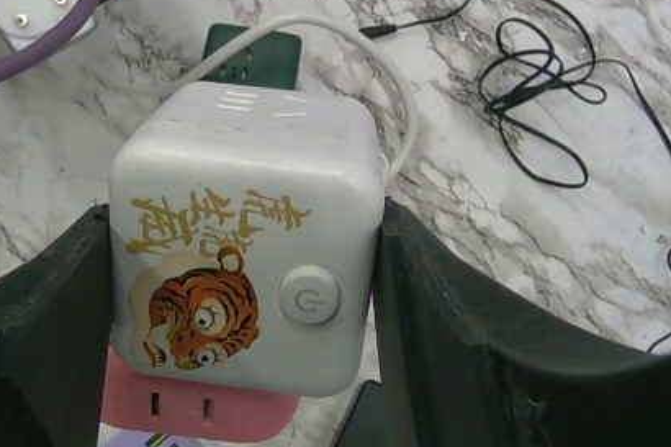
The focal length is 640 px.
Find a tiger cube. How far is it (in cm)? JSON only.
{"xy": [247, 207], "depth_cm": 12.9}
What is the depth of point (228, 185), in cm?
12.8
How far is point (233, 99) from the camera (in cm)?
16.1
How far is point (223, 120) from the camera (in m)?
0.14
